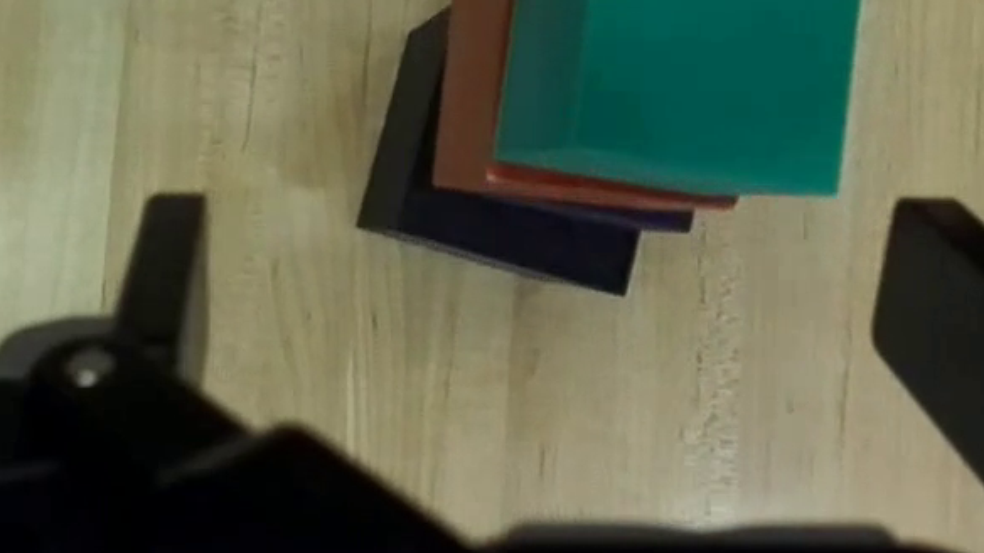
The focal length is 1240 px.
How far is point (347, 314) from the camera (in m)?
0.399
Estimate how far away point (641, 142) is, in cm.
19.3
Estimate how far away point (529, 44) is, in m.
0.221
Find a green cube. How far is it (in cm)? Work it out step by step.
Location: (683, 34)
Opposite edges: (514, 17), (854, 61)
Span in the image = sqrt((854 - 514)^2 + (61 - 17)^2) = 343 px
Real span ≈ 5.7 cm
Distance = focal length * real span / span in the image = 1240 * 5.7 / 343 = 20.6 cm
